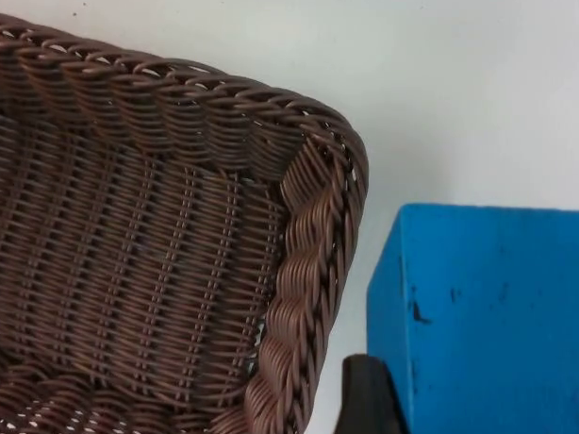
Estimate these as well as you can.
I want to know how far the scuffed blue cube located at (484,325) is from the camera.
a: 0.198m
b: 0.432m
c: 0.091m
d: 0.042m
c: 0.091m
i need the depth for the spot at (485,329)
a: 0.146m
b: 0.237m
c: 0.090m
c: 0.090m
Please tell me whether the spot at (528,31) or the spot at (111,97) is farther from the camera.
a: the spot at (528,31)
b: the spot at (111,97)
a: the spot at (528,31)
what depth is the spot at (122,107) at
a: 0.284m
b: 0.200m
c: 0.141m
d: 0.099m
a: 0.284m
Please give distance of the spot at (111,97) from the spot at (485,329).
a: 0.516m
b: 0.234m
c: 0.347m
b: 0.234m
